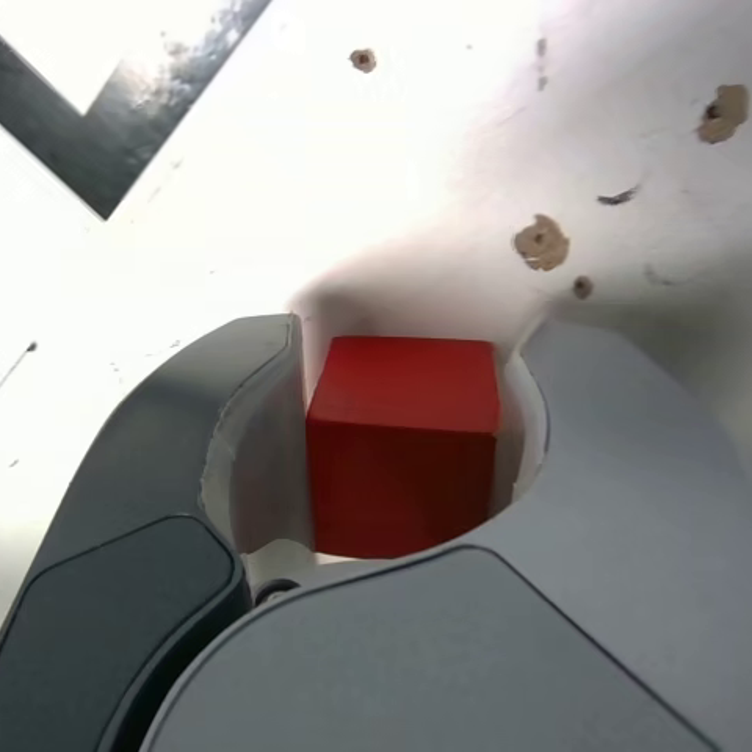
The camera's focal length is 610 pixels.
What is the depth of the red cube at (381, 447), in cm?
11.9
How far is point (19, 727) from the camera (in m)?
0.057
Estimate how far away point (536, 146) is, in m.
0.128
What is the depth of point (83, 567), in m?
0.071
